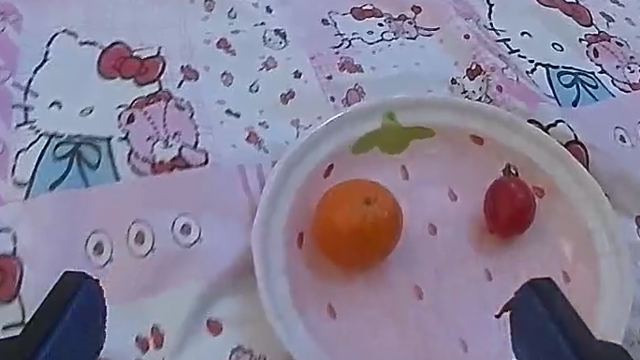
From the camera's viewpoint, should the big round orange located at (356, 220) be moved left or right to close the sideways gap to the red cherry tomato located at (507, 199)?
Answer: right
To swap the red cherry tomato located at (507, 199) and the big round orange located at (356, 220), which way should someone at the camera slide the big round orange located at (356, 220), left or right?
Answer: right
